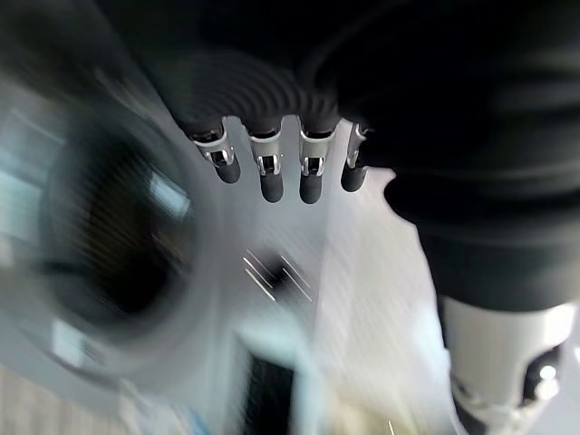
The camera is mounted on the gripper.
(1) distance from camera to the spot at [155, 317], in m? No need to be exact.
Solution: about 0.42 m
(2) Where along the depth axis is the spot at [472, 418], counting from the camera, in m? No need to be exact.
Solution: about 0.10 m
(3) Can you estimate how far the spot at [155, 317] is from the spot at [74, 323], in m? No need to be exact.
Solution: about 0.15 m
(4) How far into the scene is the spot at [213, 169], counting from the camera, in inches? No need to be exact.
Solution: about 14 in
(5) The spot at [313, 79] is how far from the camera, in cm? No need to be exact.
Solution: about 6 cm
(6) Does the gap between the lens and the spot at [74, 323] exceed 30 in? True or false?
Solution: false
